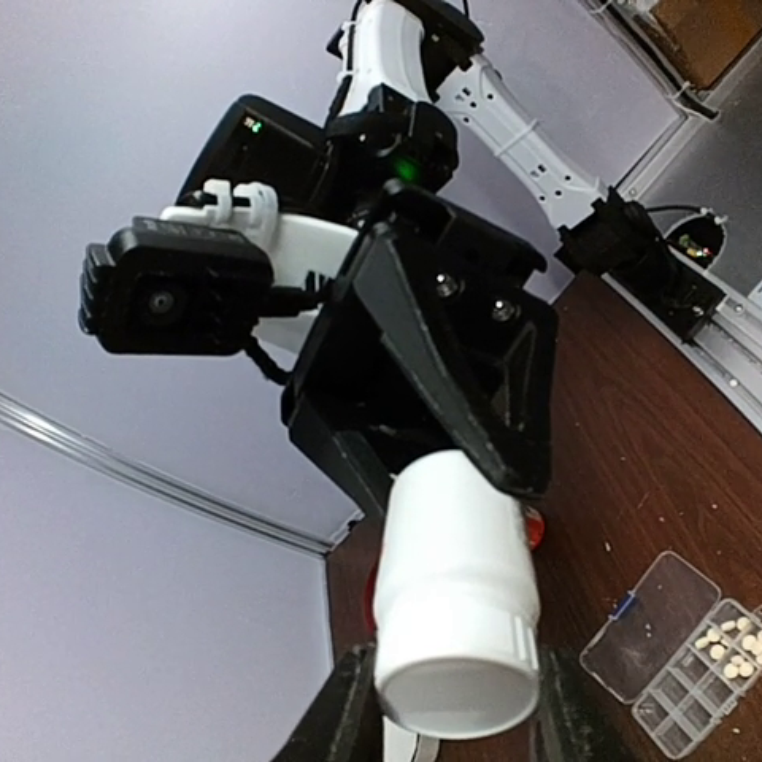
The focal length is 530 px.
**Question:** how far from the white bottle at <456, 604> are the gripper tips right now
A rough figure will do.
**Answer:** That's about 2 centimeters.

